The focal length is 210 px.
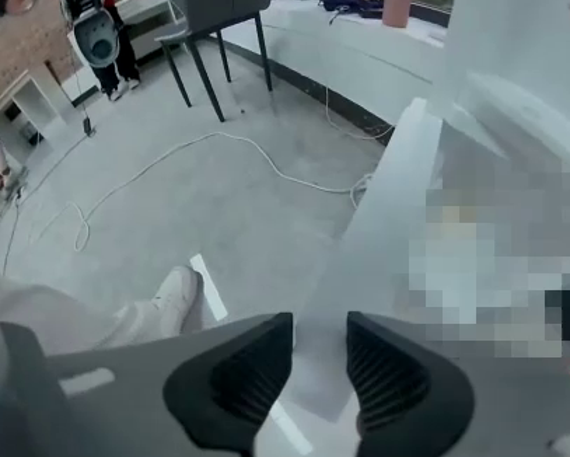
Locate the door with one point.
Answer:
(397, 174)

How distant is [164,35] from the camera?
61.2 centimetres

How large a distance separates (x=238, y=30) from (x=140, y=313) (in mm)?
1644

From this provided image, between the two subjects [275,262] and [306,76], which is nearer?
[275,262]

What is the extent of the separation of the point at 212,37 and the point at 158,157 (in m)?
1.810

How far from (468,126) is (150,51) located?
10.619 ft

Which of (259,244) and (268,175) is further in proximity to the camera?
(268,175)

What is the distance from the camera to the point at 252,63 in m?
1.226

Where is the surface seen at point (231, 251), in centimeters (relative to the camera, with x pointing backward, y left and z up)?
(-58.4, 14.6, -6.4)

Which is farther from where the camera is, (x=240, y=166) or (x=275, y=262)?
(x=240, y=166)

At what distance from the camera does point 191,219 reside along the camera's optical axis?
66.3cm

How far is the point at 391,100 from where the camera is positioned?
0.522 metres

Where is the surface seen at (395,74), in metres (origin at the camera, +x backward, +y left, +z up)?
(-0.454, -0.300, 0.431)

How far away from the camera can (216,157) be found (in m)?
0.785

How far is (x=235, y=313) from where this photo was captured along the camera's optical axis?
50.4 cm

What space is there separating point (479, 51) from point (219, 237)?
0.647 meters

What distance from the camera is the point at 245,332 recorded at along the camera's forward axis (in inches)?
3.51

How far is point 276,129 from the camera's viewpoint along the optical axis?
2.650 feet
